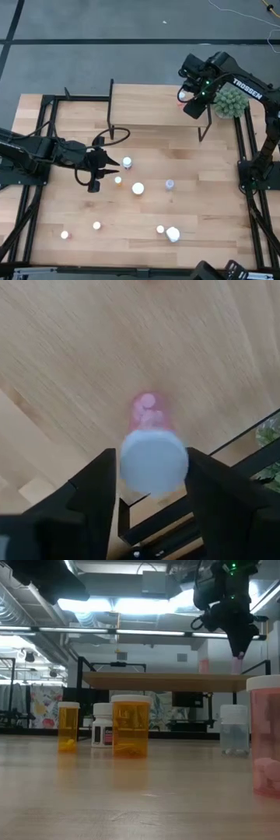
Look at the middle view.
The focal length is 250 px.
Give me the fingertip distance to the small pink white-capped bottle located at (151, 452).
0.6 inches
